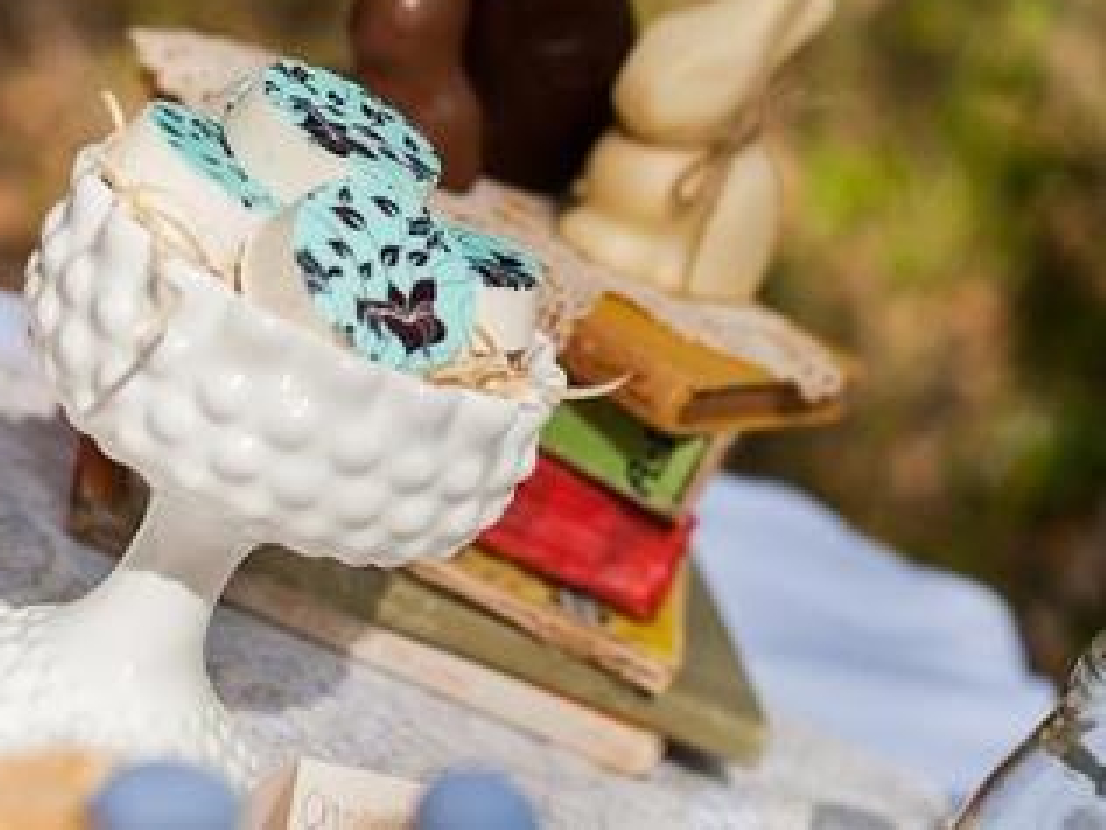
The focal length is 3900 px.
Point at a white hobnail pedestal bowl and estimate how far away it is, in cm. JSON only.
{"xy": [211, 492], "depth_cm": 100.0}
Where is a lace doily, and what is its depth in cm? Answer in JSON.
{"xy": [526, 225], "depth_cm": 123.5}
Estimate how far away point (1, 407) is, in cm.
128.6
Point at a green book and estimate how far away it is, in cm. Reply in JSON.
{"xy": [477, 632], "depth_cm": 121.0}
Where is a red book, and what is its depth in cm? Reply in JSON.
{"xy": [589, 541], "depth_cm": 122.7}
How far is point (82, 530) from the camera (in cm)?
119.3
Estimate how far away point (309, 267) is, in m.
0.992
